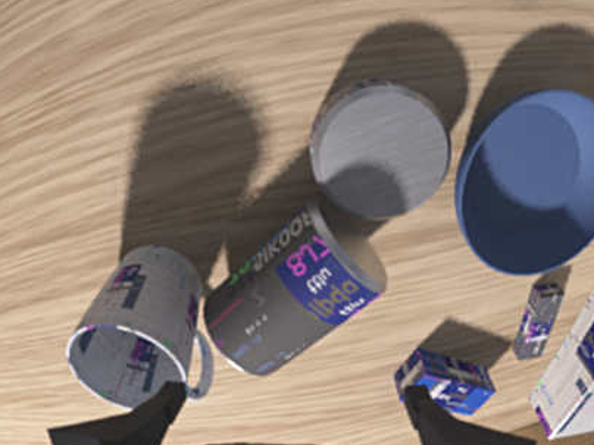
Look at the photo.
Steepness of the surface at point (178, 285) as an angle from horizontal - 86°
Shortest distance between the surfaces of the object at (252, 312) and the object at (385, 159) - 0.6 centimetres
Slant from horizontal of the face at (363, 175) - 0°
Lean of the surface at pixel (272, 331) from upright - 79°
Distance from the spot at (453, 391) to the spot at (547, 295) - 12.3 centimetres
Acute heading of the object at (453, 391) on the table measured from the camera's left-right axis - 25°
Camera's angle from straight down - 27°
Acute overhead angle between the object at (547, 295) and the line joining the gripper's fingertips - 86°
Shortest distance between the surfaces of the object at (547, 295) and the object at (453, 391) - 3.4 centimetres
